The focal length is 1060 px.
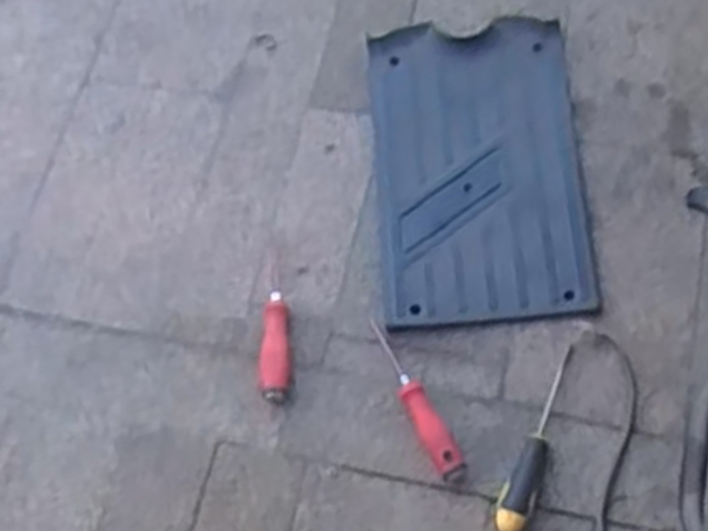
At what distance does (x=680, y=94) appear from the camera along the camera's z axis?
1.27 meters

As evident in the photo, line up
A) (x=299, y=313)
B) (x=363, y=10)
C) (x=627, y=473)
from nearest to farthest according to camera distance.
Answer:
(x=627, y=473)
(x=299, y=313)
(x=363, y=10)

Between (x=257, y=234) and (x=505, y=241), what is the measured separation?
29.0cm

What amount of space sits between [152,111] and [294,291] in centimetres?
32.7

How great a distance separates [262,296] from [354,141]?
23.1 centimetres

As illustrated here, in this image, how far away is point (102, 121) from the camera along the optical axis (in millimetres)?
1367

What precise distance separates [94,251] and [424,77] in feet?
1.48

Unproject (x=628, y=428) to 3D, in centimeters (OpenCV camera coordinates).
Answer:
(28.8, 17.1, 109.3)

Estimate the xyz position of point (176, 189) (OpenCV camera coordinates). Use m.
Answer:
(-0.213, -0.091, 1.303)

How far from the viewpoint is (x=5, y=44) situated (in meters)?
1.43

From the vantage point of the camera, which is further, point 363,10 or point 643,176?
point 363,10

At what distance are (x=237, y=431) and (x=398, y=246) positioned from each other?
0.915 feet

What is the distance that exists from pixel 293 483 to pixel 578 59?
626 millimetres

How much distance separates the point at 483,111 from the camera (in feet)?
4.25

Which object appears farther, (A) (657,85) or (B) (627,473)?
(A) (657,85)

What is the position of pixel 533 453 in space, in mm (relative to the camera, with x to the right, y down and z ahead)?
(187, 196, 1094)

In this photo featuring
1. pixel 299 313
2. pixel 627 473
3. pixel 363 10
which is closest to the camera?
pixel 627 473

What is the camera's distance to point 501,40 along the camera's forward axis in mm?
1332

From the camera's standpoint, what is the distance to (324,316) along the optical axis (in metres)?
1.20

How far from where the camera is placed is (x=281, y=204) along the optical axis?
1279 millimetres

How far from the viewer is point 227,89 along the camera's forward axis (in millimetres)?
1368

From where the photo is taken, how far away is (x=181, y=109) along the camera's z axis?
1.35 metres

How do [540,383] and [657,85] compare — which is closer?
[540,383]
